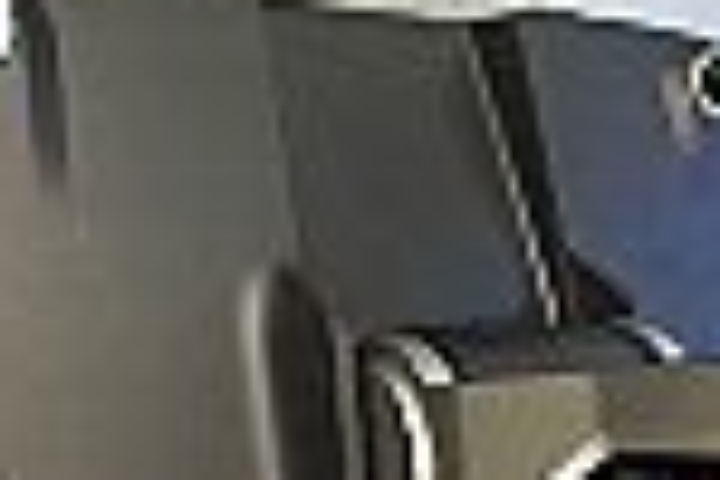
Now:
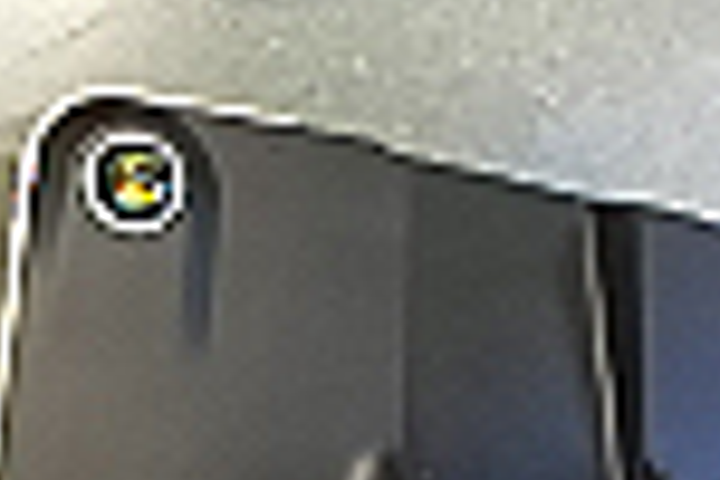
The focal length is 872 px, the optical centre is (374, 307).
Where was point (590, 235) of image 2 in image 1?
[474, 58]
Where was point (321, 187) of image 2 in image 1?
[163, 15]
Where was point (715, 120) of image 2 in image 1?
out of view
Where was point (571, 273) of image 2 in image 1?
[459, 93]
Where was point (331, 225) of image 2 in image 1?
[181, 52]
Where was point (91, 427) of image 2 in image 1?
out of view
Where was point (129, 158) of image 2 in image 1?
out of view
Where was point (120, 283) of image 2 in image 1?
out of view
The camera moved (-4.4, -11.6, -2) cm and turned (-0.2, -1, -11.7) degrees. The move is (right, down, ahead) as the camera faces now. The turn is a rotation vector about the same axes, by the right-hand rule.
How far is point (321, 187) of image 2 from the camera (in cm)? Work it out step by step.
In image 1: (163, 15)
Lens distortion: small
Corrected for the turn = (163, 15) rotated by (0.2, 1, 11.7) degrees = (242, -22)
Shift in y = -22 - 187 = -209 px
Pixels from centre = -22 - 307 = -329 px
Depth = (focal length · move down - pixels from centre · move ahead) / shift = (872 · (-11.6) - (-329) · (-2)) / (-209) = (-10115.2 - 658) / (-209) = -10773.2 / (-209) = 51.5 cm
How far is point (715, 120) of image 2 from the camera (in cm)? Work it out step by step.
In image 1: out of view, so can't triangulate
Depth by eye ≈ 108.1 cm
